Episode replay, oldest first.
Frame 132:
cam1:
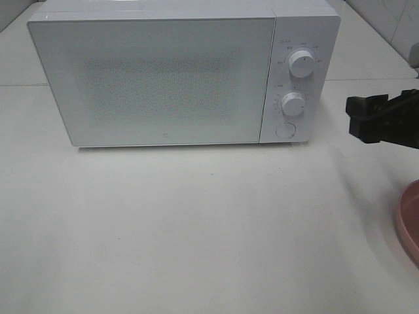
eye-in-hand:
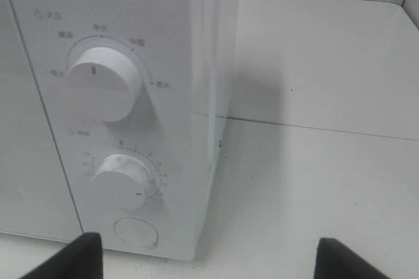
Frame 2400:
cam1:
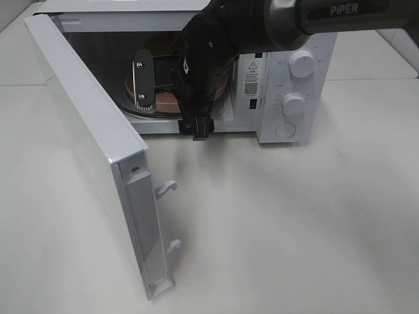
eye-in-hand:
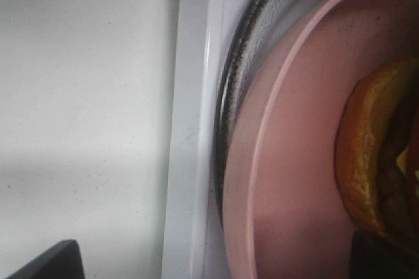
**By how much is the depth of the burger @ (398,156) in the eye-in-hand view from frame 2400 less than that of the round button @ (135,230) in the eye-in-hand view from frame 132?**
11.2 cm

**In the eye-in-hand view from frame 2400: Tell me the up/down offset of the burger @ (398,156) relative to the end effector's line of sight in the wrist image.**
1.3 cm up

